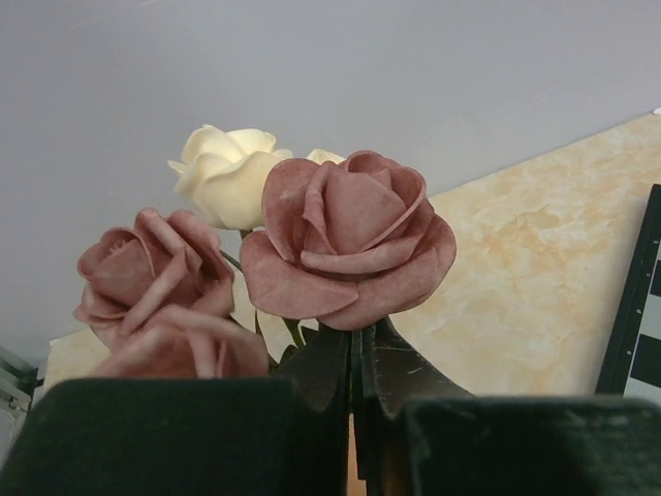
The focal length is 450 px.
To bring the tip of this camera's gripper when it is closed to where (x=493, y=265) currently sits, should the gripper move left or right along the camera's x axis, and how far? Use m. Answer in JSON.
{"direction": "right", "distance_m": 0.130}

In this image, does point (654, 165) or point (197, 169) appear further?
point (654, 165)

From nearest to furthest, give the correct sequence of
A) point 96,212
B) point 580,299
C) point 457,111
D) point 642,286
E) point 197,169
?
point 197,169
point 642,286
point 580,299
point 96,212
point 457,111

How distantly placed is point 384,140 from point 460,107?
0.07 meters

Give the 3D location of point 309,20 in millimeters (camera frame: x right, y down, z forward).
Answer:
(-14, -159, 312)

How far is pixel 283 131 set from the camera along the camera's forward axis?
361mm

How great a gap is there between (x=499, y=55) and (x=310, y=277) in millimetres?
345

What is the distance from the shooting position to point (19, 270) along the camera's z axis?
1.226 ft

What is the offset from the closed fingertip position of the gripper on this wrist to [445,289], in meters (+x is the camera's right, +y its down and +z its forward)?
(0.087, 0.016, 0.219)

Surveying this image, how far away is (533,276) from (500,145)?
0.15m

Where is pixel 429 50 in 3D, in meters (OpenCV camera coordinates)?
(0.079, -0.158, 0.351)

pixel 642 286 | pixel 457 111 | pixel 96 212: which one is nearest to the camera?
pixel 642 286

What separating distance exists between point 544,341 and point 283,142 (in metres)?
0.25

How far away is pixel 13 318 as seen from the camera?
0.40 metres

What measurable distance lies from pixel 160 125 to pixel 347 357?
29.1 cm

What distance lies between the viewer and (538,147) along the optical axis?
0.45 meters

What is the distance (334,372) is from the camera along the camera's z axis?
0.276 ft

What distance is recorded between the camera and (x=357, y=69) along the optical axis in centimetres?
34.5

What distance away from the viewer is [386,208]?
0.11 metres

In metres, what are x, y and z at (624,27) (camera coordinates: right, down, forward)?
(0.267, -0.201, 0.385)

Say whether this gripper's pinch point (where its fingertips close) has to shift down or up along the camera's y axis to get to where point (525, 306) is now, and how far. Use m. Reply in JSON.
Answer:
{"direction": "down", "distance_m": 0.026}

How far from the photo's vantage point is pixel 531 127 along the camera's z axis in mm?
430

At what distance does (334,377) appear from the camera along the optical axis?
3.21 inches

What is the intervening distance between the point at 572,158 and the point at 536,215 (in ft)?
0.31

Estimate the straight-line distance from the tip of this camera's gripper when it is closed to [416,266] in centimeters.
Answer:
4.4

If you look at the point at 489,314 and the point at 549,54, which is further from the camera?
the point at 549,54

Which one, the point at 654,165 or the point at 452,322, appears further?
the point at 654,165
